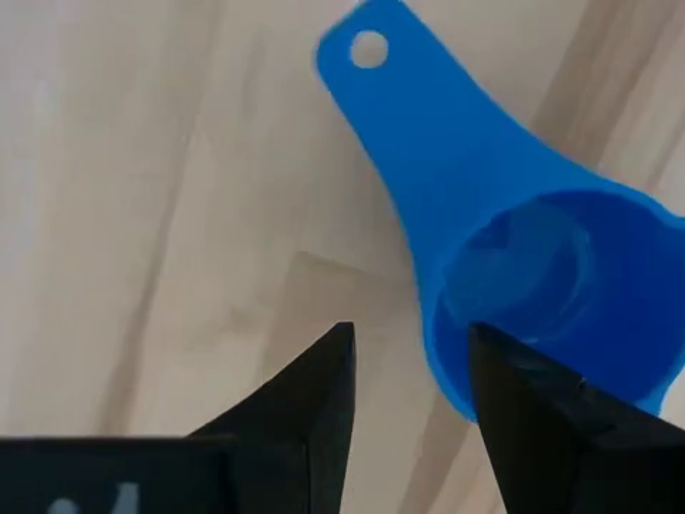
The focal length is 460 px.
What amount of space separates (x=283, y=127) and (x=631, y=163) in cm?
12.5

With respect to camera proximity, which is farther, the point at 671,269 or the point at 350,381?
the point at 671,269

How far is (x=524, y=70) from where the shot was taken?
15.3cm

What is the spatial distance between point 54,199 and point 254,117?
3.05 inches

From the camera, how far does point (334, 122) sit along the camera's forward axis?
15.9 cm

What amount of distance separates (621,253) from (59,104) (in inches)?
7.61

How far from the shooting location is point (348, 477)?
0.20m

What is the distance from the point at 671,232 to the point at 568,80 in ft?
0.20

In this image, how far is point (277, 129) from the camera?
0.528 ft

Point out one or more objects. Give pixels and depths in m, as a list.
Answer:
- mid-blue cup (562,287): 0.164 m

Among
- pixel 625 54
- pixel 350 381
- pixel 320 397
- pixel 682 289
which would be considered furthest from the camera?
pixel 625 54

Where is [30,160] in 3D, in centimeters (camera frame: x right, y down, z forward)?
(-10.7, -3.3, 16.7)

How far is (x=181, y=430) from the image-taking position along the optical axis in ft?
0.65

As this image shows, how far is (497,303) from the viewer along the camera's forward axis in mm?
170

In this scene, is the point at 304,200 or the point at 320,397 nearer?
the point at 320,397

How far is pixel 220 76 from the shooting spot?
0.514 ft

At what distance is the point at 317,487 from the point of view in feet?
0.21

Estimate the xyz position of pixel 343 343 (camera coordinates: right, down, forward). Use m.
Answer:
(0.000, 0.017, 0.091)
